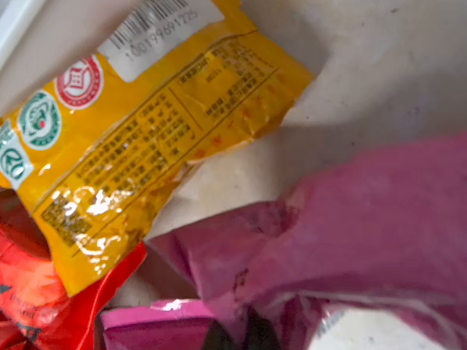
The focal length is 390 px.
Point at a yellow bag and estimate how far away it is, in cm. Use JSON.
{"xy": [186, 87], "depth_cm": 10.7}
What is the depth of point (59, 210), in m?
0.110
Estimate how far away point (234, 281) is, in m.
0.097
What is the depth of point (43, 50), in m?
0.113
